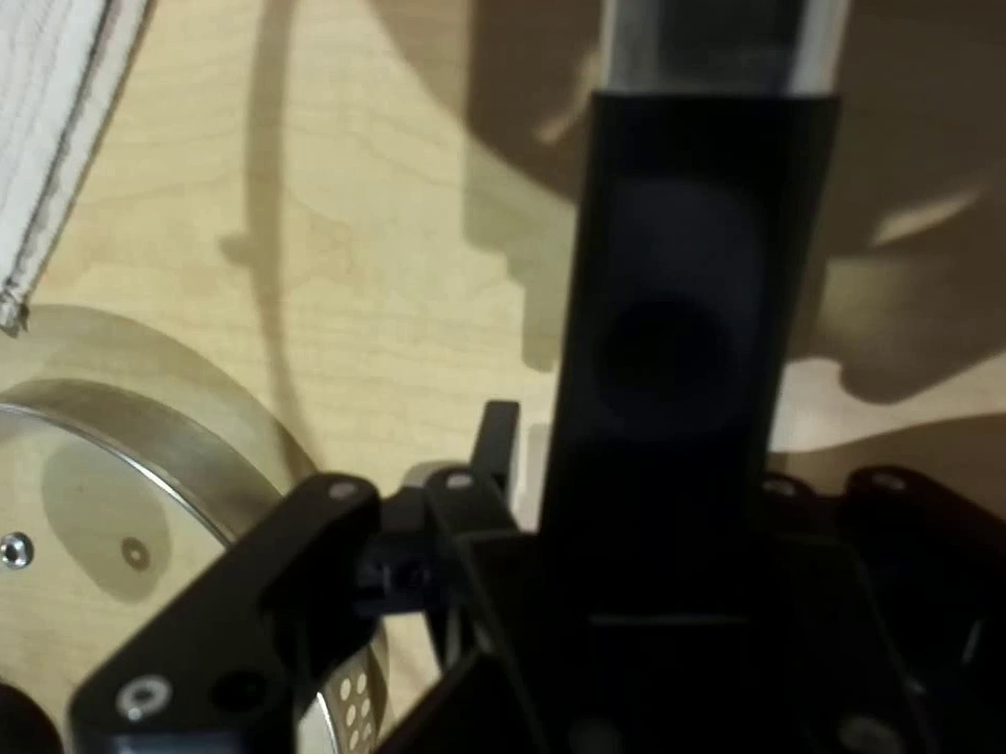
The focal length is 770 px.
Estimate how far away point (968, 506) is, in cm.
12.0
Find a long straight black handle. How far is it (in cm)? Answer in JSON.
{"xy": [706, 163], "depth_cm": 9.4}
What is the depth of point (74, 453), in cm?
26.0
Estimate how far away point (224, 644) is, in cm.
9.1
